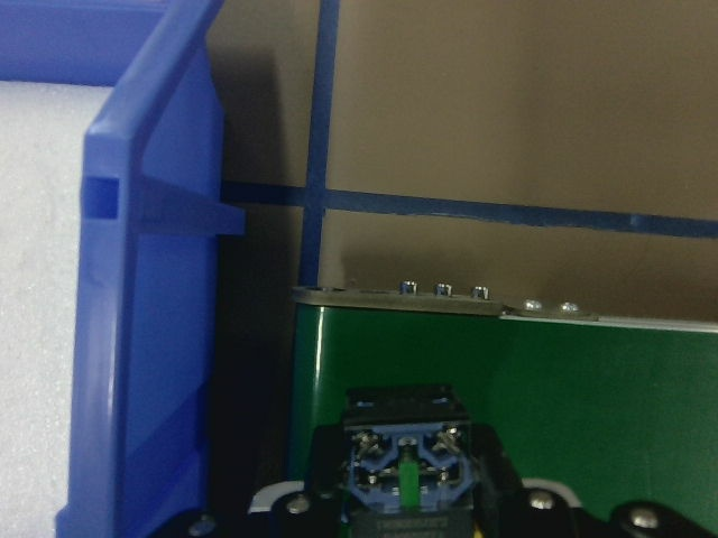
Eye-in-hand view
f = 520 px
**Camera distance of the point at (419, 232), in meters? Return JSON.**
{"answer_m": 0.269}

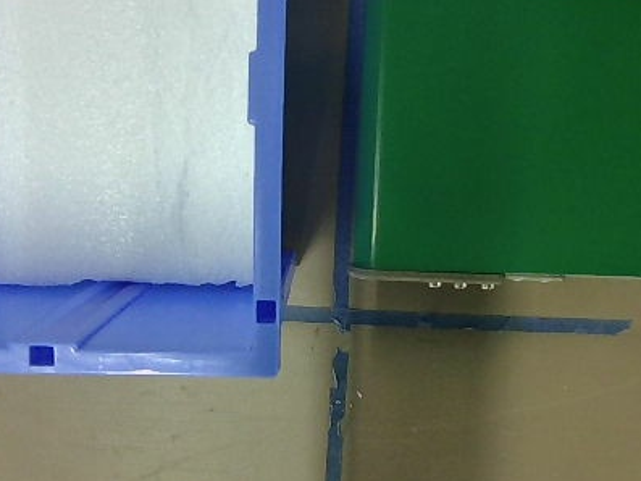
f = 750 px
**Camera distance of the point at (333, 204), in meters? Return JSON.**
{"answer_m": 0.458}

